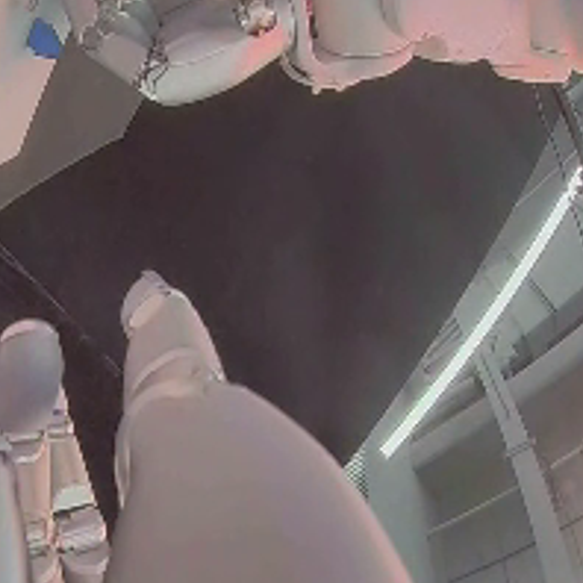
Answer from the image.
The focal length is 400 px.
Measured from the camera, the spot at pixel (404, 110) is 3.8 feet away.
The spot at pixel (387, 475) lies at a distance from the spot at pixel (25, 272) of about 7.4 feet.
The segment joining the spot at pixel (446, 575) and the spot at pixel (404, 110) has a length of 8.5 feet.
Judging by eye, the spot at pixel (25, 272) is 2.5 feet from the camera.
